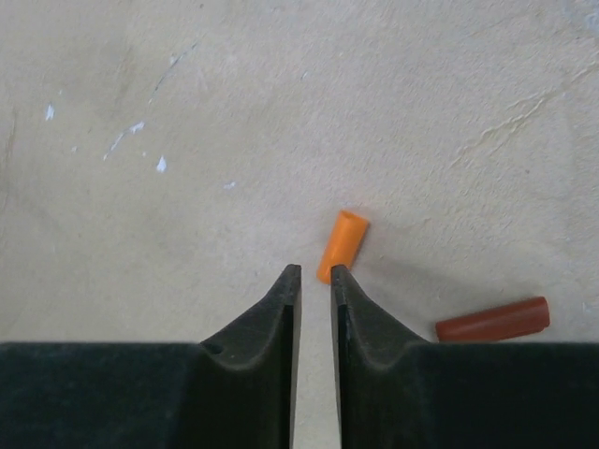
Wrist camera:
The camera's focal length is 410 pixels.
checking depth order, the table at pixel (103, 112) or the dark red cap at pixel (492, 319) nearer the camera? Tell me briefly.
the dark red cap
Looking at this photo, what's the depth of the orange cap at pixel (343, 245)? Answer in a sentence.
Its depth is about 16.7 centimeters.
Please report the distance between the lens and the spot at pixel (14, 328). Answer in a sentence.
I'd say 25.2 centimeters.
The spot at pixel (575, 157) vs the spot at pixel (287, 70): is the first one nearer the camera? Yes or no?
Yes.
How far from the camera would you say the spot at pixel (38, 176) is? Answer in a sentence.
Its depth is about 22.4 centimeters.
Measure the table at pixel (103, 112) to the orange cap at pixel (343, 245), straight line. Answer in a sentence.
I get 13.6 centimeters.
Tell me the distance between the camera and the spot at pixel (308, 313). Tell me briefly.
18.5 centimeters from the camera.
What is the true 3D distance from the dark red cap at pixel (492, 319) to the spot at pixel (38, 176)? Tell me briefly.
Estimated: 23.6 centimeters.
